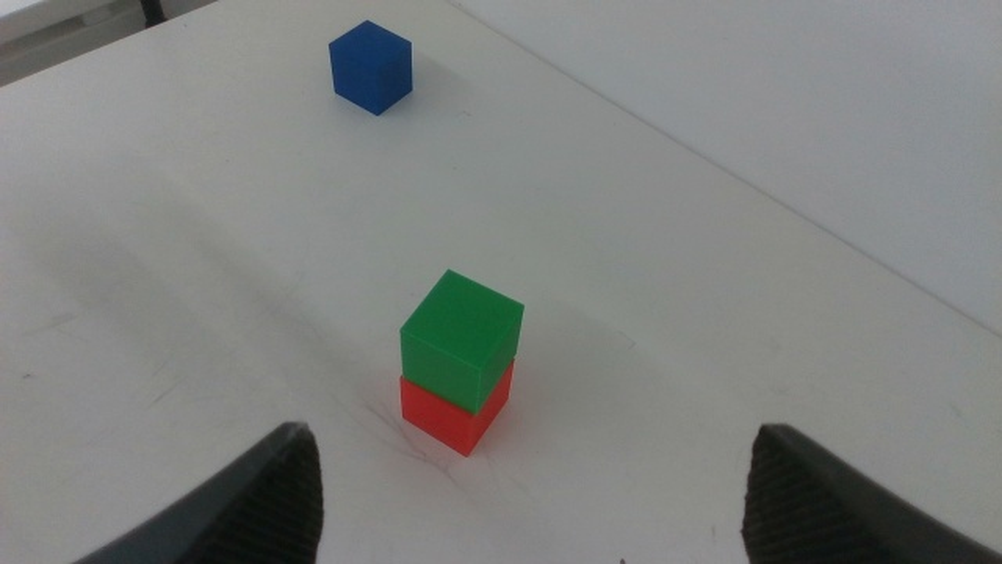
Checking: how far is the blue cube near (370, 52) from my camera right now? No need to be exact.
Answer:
Around 601 millimetres.
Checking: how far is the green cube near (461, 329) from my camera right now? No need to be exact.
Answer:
Around 383 millimetres.
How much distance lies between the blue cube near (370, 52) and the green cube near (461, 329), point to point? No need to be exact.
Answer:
Around 321 millimetres.
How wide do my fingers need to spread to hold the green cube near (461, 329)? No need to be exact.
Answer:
Around 62 millimetres.
